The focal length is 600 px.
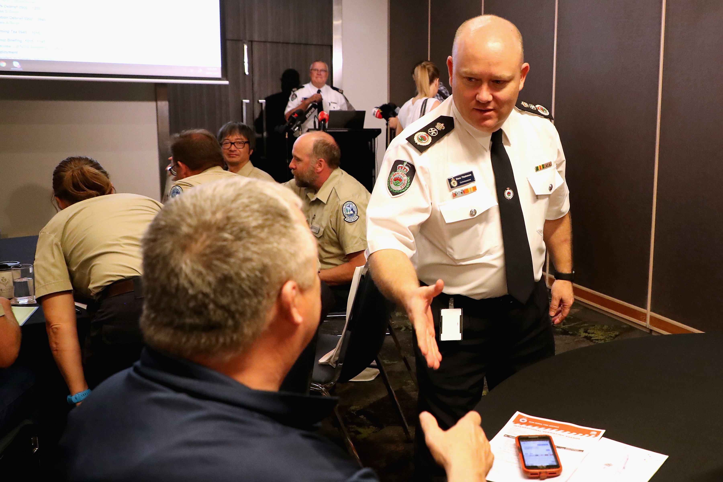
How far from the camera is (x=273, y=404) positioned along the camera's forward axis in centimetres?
75

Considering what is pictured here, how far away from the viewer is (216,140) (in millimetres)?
3326

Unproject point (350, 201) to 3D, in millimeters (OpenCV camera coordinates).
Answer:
(-57, -200, 3076)

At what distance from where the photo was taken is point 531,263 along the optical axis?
1623 millimetres

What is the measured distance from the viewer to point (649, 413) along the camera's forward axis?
1174 mm

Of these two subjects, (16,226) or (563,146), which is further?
(563,146)

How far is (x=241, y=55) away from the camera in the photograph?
23.9ft

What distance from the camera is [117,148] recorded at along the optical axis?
12.6 feet

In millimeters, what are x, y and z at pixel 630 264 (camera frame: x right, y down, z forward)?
(1753, 154, 3914)

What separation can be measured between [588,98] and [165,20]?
2.90 meters

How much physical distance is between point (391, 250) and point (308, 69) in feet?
21.4

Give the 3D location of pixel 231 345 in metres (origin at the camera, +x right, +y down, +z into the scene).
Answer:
(-0.16, 0.13, 0.76)

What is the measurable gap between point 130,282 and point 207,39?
2.61 m

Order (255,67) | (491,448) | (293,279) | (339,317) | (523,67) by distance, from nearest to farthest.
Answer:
(293,279) < (491,448) < (523,67) < (339,317) < (255,67)

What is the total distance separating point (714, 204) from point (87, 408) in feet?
11.2

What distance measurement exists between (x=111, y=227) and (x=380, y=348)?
1.11 metres

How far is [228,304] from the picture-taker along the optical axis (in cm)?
74

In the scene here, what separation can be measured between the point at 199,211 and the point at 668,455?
2.88 feet

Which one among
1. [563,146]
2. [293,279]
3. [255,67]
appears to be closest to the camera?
[293,279]

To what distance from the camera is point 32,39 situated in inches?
144

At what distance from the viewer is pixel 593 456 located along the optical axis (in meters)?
1.03

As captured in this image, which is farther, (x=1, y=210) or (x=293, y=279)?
(x=1, y=210)

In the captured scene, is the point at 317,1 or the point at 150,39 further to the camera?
the point at 317,1
